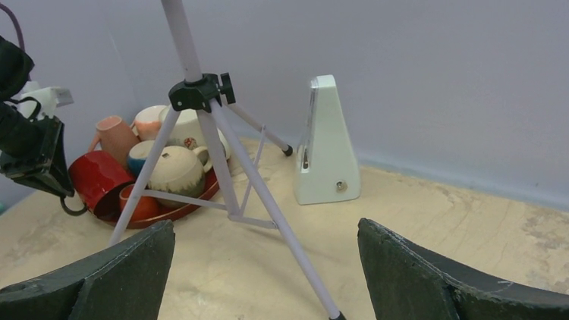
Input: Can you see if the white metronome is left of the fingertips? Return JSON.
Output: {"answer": false}
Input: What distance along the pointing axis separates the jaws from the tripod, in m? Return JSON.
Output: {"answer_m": 0.230}
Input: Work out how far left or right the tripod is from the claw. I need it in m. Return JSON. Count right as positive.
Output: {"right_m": -0.067}
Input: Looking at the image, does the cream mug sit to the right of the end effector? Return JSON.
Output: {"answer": false}
